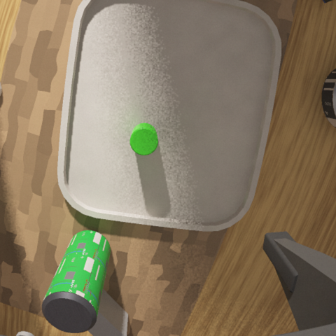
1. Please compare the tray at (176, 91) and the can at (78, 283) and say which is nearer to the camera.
The can, I think.
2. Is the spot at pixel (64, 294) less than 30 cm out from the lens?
yes
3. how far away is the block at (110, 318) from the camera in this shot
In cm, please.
35.8 cm.
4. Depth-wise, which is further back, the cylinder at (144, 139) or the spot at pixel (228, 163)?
My answer is the spot at pixel (228, 163).
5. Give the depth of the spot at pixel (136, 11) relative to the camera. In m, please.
That's 0.303 m.
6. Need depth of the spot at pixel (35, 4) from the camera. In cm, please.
29.3 cm, roughly.
